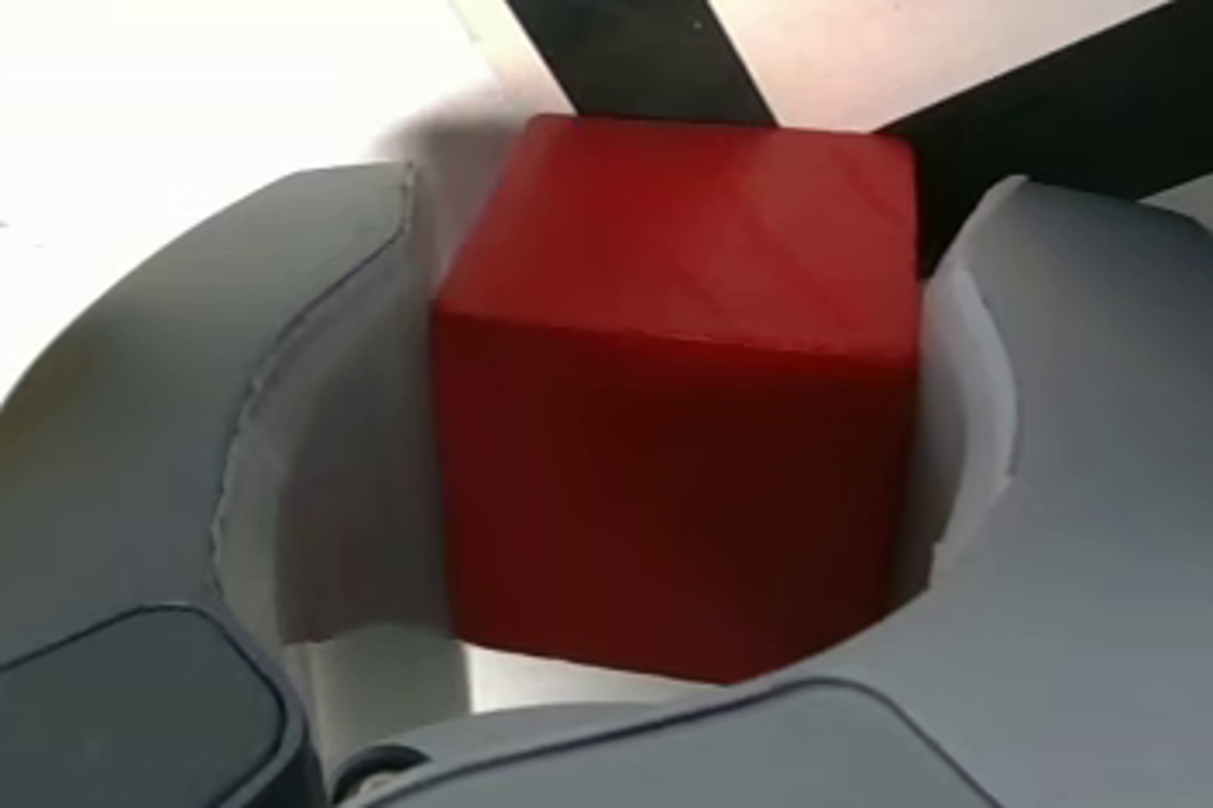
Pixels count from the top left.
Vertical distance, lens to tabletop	0.13 metres
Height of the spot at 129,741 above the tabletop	0.09 metres
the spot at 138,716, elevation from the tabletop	0.09 metres
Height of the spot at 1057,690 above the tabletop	0.08 metres
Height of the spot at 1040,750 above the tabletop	0.09 metres
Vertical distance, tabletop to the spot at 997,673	0.08 metres
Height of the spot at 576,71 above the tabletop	0.00 metres
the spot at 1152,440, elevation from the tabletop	0.06 metres
